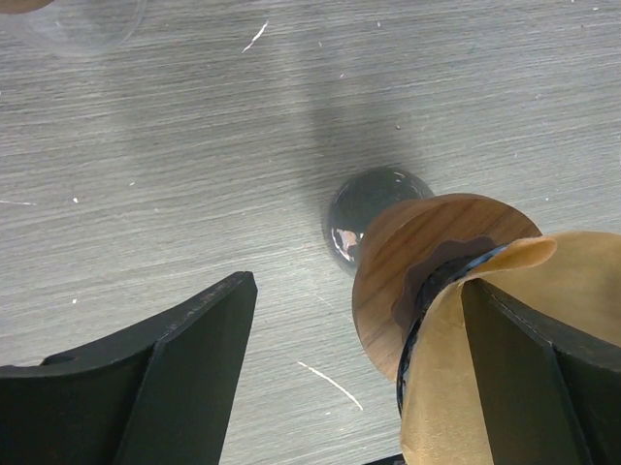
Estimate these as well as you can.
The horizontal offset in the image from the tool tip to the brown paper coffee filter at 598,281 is nine centimetres to the right.
